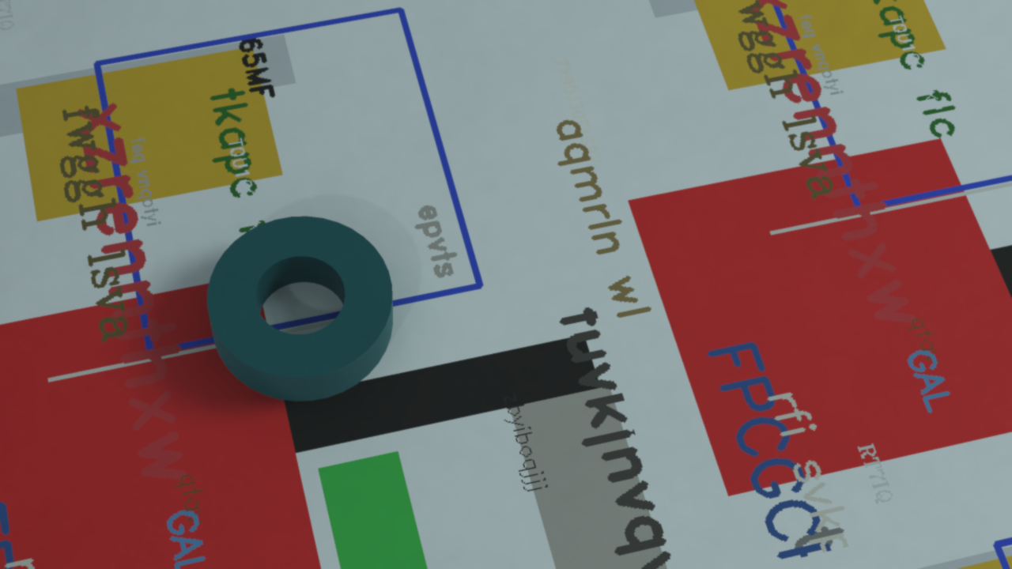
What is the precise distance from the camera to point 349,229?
67.5 cm

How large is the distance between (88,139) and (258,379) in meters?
0.130

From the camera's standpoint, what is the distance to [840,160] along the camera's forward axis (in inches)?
28.46

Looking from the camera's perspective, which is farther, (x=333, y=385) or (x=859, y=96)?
(x=859, y=96)

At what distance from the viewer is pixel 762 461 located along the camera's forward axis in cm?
65.8

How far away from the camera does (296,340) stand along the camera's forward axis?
0.652 m

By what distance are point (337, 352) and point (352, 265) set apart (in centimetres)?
3.6

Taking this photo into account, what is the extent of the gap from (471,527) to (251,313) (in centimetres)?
10.9

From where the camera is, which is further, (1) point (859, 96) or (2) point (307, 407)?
(1) point (859, 96)

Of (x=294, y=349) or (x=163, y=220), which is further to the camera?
(x=163, y=220)

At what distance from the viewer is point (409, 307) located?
682 mm

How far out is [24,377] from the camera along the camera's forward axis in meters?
0.661

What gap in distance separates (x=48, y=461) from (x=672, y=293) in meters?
0.233

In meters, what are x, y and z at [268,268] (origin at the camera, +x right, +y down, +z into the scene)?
(-0.085, -0.006, 0.666)

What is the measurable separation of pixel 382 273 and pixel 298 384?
0.051 metres

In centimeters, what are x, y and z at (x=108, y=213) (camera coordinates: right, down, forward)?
(-14.9, -2.7, 69.6)

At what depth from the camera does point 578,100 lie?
731mm

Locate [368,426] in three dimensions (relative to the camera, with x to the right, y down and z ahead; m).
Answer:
(-0.049, 0.050, 0.658)

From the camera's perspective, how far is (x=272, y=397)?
661 mm

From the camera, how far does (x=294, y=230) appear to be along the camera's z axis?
0.674m

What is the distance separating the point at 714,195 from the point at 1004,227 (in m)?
0.112
